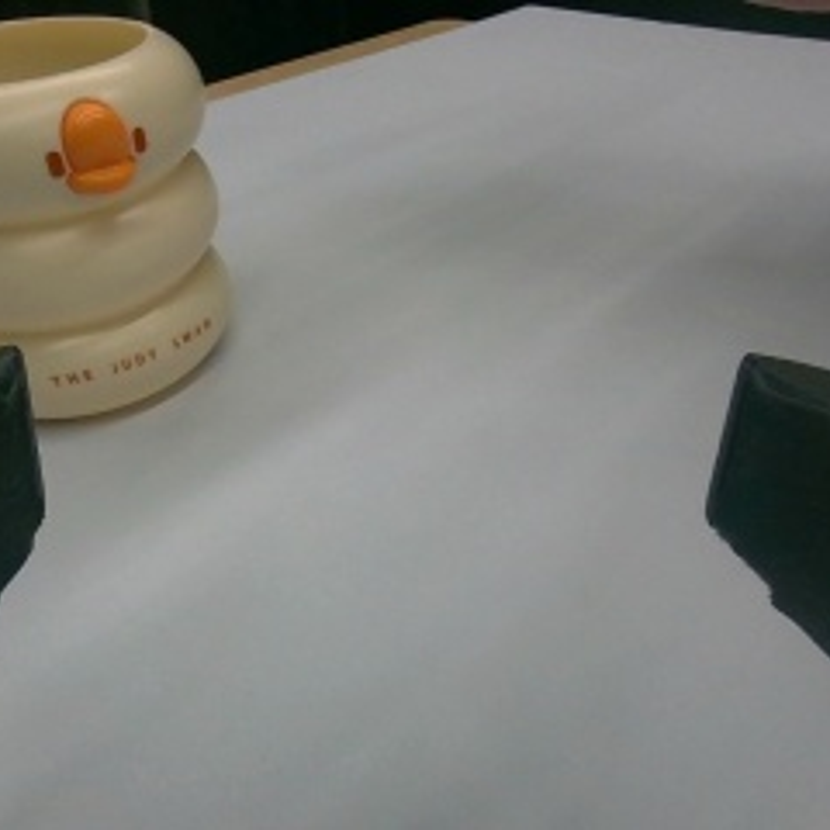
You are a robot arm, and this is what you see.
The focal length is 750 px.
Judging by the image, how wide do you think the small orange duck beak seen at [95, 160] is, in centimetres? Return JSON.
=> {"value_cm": 2.0}
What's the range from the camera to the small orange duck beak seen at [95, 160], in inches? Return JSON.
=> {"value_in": 7.3}
